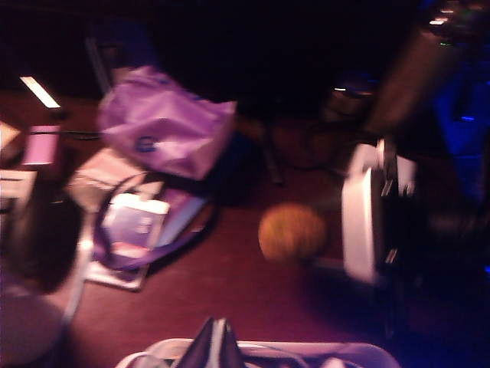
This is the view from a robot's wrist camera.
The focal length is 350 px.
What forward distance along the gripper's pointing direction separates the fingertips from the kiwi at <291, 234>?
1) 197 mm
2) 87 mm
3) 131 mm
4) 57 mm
1
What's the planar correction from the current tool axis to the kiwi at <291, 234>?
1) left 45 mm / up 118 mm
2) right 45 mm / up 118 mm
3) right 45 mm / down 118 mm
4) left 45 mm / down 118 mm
3
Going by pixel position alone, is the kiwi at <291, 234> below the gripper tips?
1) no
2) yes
1
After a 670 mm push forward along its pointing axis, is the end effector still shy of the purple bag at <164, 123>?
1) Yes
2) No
2
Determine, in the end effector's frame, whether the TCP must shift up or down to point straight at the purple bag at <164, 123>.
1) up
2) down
2
